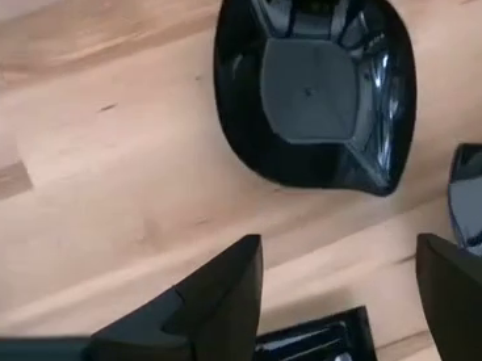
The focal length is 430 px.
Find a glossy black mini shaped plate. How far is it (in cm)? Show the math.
Location: (317, 84)
Opposite edges: (214, 65), (415, 94)
Span in the image = √((415 − 214)² + (94 − 65)²) = 203 px
True span ≈ 8.2 cm
Depth = focal length × true span ÷ span in the image = 430 × 8.2 ÷ 203 = 17.4 cm
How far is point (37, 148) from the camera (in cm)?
17.7
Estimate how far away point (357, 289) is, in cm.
20.1
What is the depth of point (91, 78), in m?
0.179
